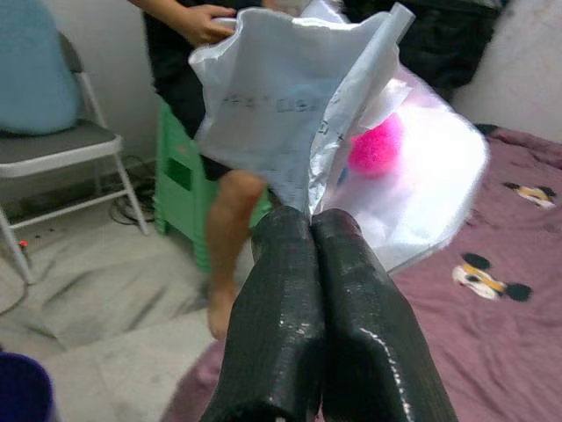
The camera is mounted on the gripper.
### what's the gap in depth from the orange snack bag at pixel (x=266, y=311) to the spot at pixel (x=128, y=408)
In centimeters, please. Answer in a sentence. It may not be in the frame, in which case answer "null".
null

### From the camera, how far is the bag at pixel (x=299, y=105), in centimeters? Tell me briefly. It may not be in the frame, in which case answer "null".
12.5 centimetres.

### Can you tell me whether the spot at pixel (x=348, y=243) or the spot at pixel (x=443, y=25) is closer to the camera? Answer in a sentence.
It's the spot at pixel (x=348, y=243).

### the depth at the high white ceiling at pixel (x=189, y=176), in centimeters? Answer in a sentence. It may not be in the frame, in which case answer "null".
null

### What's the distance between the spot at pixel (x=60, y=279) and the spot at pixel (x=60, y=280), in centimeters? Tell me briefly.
Approximately 0.9 centimetres.

